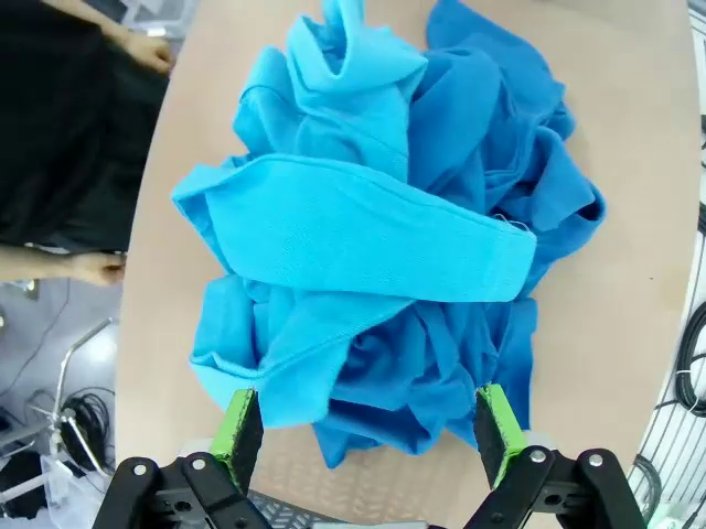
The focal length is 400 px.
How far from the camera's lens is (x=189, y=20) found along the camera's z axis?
1259mm

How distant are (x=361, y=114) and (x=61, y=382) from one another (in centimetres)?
168.3

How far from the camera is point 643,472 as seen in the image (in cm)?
42.6

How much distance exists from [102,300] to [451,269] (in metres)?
1.653

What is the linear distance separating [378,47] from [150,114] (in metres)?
0.490

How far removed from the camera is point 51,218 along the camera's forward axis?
0.432 metres

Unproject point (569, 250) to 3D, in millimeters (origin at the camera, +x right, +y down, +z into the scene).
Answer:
(180, -12, 304)

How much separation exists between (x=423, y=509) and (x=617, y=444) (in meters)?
0.211

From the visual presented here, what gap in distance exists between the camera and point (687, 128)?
298mm

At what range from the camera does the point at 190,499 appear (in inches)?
3.19

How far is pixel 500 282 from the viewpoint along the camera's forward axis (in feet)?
0.732

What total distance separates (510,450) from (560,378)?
28.6 cm

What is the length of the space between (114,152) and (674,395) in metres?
0.863

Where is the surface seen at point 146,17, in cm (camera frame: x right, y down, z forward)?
(-94.0, -111.2, 137.1)

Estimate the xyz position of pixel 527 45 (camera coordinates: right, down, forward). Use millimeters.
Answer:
(164, -210, 318)

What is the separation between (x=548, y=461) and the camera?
0.278ft

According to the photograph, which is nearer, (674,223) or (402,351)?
(402,351)

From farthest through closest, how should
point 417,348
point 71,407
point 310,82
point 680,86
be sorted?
point 71,407 > point 680,86 > point 417,348 > point 310,82

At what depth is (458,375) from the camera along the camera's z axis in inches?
9.91

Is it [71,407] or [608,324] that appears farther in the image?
[71,407]

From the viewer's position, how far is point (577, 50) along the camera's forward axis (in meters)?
0.320

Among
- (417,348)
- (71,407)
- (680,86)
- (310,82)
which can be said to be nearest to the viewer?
(310,82)
